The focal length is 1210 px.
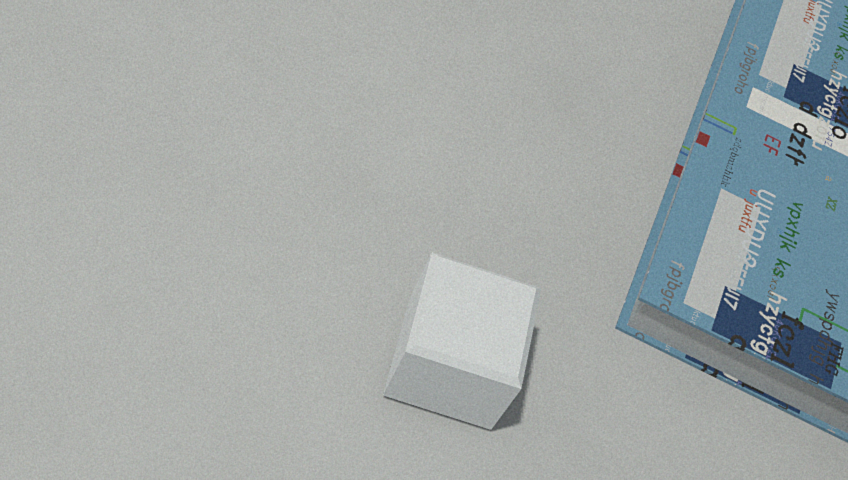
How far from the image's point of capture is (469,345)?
22.0 cm

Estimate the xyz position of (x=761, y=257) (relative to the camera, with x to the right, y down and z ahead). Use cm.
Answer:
(7.2, 0.4, 25.8)

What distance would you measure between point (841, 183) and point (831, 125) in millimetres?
17

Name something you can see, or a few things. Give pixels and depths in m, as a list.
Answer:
- cube (463, 342): 0.220 m

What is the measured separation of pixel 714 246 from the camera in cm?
25.6

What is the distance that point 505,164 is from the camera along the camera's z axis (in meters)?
0.272

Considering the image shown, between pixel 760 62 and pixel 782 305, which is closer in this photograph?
pixel 782 305

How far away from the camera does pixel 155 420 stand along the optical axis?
222 mm

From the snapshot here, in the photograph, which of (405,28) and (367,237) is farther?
(405,28)

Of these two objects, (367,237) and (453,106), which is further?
(453,106)

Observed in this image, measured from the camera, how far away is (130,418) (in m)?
0.221

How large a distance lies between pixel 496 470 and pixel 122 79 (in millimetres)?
114

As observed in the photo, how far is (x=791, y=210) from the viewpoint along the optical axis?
26.7cm

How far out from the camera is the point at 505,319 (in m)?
0.225

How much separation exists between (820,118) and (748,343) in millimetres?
68

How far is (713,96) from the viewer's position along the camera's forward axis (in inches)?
10.98

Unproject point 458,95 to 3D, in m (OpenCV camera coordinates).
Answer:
(0.008, -0.033, 0.279)

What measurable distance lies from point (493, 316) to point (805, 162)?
0.311 feet
